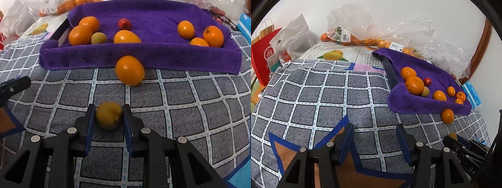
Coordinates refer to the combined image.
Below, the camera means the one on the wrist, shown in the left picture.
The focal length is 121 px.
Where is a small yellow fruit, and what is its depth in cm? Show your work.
Pixel: (109, 115)
Edges: (95, 111), (120, 119)
Size in the image = sqrt((120 - 95)^2 + (119 - 111)^2) = 26 px
True size ≈ 2.3 cm
Distance from the camera = focal length * true size / size in the image = 121 * 2.3 / 26 = 10.7 cm
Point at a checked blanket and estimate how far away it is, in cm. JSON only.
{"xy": [185, 100], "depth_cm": 11.8}
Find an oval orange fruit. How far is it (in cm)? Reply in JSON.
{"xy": [127, 37], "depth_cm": 15.6}
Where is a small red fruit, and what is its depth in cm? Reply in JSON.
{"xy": [124, 23], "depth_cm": 20.0}
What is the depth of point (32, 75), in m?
0.182
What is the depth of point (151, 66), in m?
0.149
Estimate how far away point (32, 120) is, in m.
0.125
